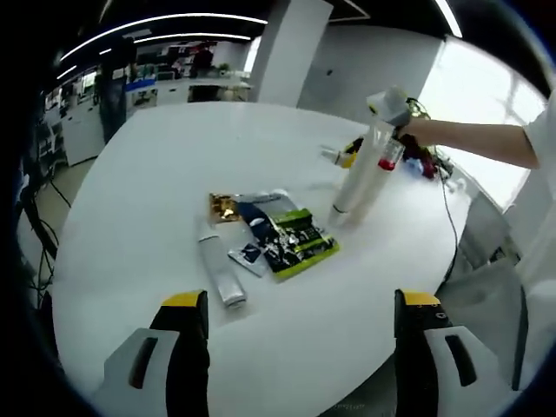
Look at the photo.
1. The point at (x=297, y=98) is how far from the broad white round desk at (x=155, y=217)? A rough figure will do.
303 centimetres
2. Between the broad white round desk at (x=155, y=217) and the point at (x=429, y=253), which is further from where the shot was taken?
the point at (x=429, y=253)
3. In terms of distance to the camera, which is greater: the point at (x=179, y=248) or the point at (x=249, y=167)?
the point at (x=249, y=167)
4. From the camera's point of view, which is nearer: the point at (x=297, y=98) or the point at (x=171, y=126)?
the point at (x=171, y=126)
5. Which sits closer to the camera, the point at (x=327, y=83) or the point at (x=231, y=82), in this frame?
the point at (x=231, y=82)
